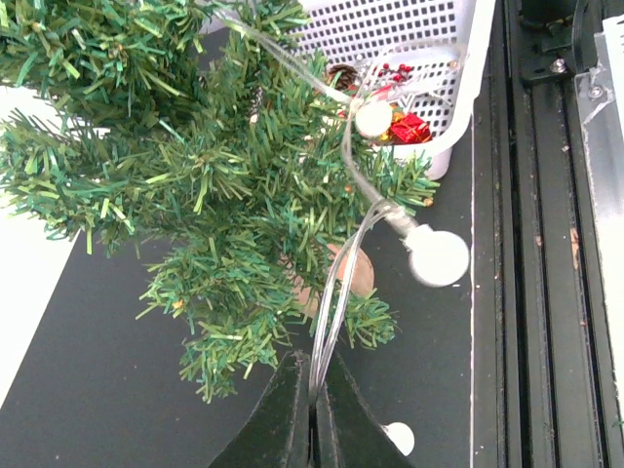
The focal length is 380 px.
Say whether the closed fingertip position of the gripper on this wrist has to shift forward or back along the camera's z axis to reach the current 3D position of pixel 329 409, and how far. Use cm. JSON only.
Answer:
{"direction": "back", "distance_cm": 3.3}

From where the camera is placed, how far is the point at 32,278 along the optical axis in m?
0.657

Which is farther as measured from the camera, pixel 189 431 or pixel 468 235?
pixel 189 431

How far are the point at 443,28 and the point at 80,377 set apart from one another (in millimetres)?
685

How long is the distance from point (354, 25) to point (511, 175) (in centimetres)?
29.0

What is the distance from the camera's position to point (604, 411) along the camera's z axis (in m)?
0.282

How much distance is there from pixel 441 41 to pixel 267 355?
45.5 centimetres

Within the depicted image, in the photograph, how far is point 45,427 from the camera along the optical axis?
1.764ft

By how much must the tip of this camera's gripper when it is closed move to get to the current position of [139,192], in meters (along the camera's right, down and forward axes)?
(-0.072, -0.051, 0.062)

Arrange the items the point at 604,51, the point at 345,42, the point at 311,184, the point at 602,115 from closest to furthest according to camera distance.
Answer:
the point at 311,184 → the point at 602,115 → the point at 604,51 → the point at 345,42

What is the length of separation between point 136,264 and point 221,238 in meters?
0.470

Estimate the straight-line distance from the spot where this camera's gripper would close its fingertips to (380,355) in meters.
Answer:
0.297

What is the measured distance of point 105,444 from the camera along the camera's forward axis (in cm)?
47.7

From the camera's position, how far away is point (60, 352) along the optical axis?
1.949 ft

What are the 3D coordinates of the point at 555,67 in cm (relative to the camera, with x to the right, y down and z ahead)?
(25.9, -18.0, 40.4)

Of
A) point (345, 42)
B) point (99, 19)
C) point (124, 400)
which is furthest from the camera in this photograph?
point (345, 42)

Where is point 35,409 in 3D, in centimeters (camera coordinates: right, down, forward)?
(-41.4, 25.7, 56.4)

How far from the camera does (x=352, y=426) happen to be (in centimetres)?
5.7

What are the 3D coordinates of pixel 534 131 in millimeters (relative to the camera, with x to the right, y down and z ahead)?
(235, -112, 402)

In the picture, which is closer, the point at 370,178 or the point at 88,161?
the point at 88,161

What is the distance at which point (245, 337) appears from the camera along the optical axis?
0.679 feet

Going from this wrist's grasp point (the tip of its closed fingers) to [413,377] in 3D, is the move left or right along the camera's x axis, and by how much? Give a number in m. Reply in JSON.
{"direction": "right", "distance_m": 0.092}

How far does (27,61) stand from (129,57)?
1.30 inches

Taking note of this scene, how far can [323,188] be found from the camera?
0.202m

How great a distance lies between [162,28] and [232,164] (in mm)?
60

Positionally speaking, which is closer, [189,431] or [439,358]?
[439,358]

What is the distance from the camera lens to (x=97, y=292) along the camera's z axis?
0.618 m
